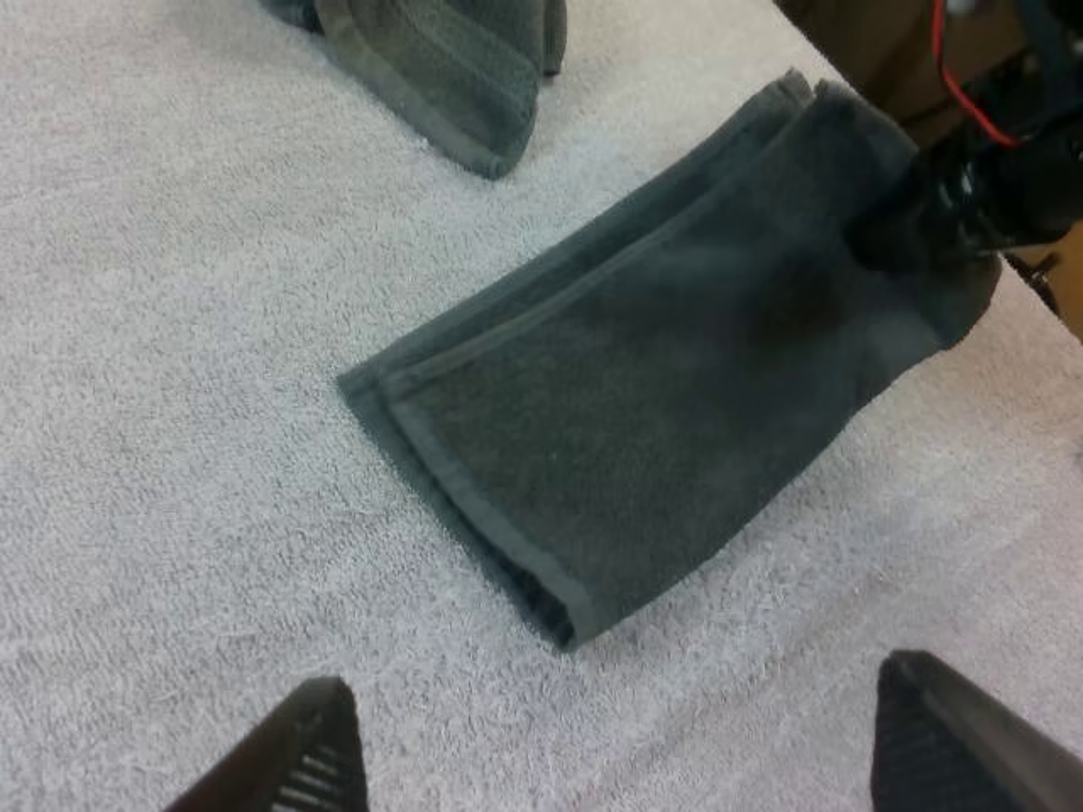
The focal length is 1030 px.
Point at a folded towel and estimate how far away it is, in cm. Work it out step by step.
Pixel: (660, 408)
Edges: (592, 221), (785, 485)
Apparent span = √((785 - 592)² + (485 - 221)²) = 327 px
True span ≈ 14.8 cm
Distance from the camera = focal length · true span / apparent span = 1030 · 14.8 / 327 = 46.6 cm
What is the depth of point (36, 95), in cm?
40.5
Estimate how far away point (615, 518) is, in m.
0.415
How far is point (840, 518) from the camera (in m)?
0.469
